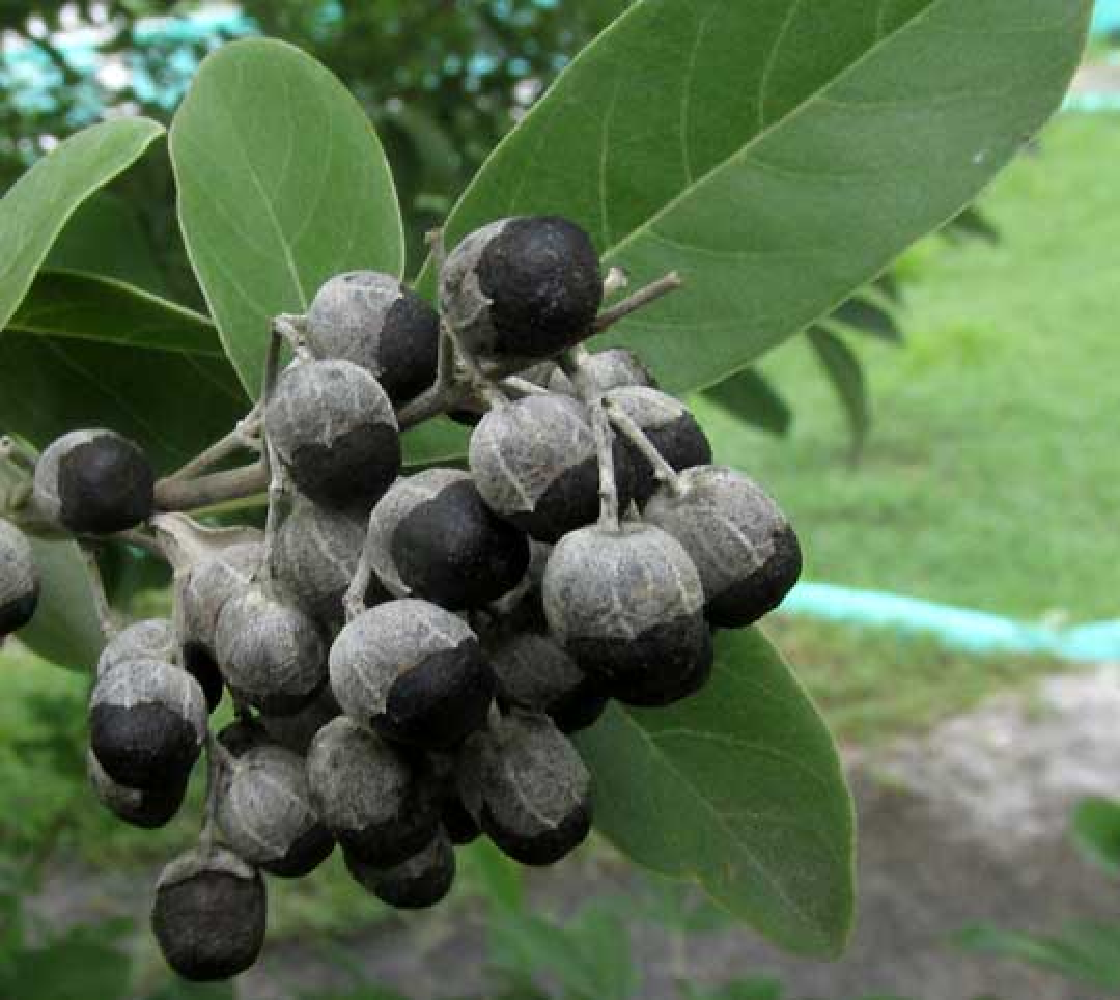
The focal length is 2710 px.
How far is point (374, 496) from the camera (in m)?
0.10
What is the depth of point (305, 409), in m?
0.10
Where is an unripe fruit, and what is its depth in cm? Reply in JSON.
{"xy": [627, 608], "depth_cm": 9.5}
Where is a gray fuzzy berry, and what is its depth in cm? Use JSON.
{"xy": [731, 542], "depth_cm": 9.8}
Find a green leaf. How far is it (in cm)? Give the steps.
Pixel: (278, 189)
Opposite edges: (258, 389), (266, 40)
Apparent size = √((266 - 258)² + (389 - 40)²) = 349 px
Real size ≈ 1.6 cm
Distance from the camera = focal length × real size / apparent size = 2710 × 1.6 / 349 = 12.4 cm
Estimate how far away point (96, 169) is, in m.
0.12
